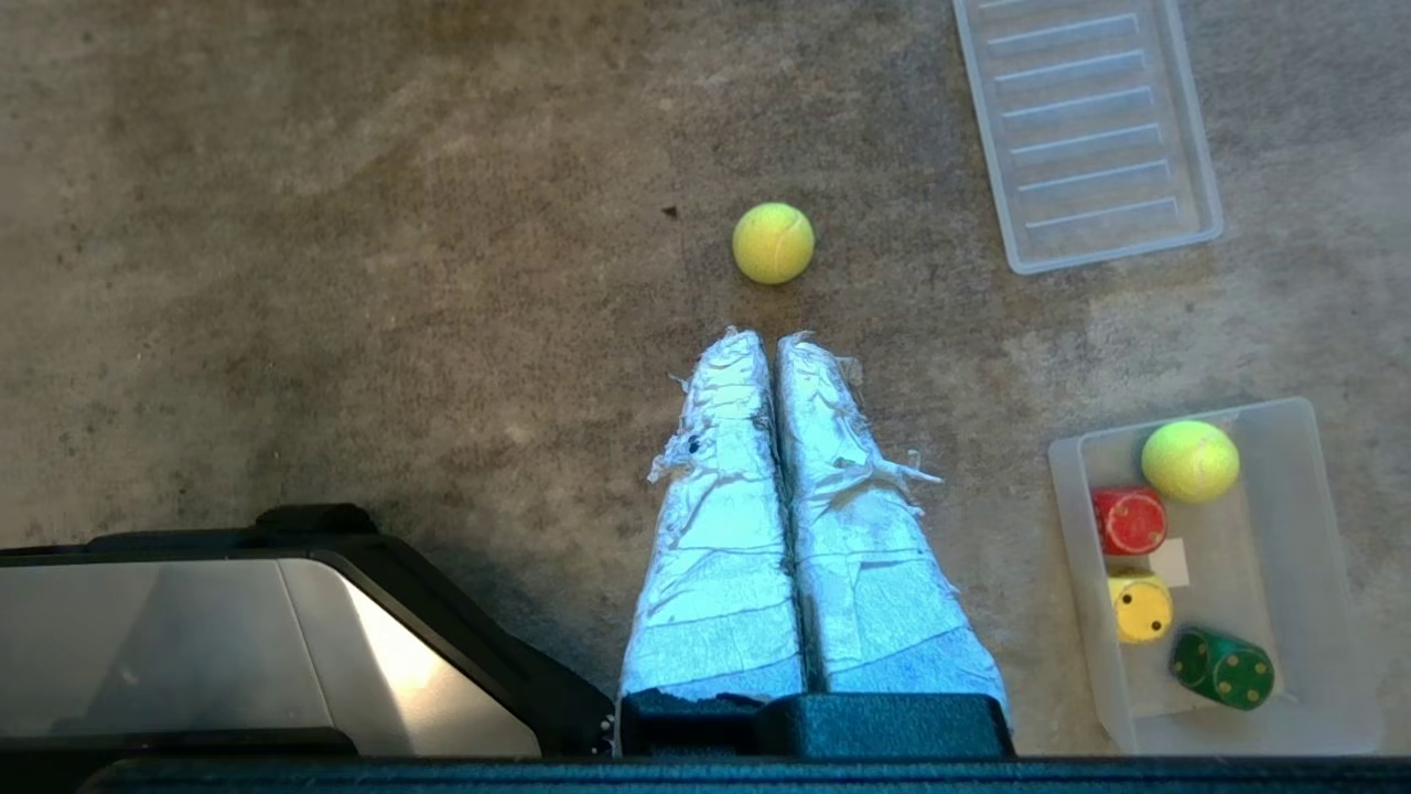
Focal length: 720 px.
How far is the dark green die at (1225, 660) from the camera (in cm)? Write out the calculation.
Real span ≈ 5.5 cm
Edge pixels: (1211, 699), (1234, 636)
Span in pixels = √((1234 − 1211)² + (699 − 636)²) = 67 px
Distance = focal length × real span ÷ span in pixels = 720 × 5.5 ÷ 67 = 59.1 cm
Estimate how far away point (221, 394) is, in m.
0.65
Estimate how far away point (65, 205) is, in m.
0.66
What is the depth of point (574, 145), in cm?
64.3
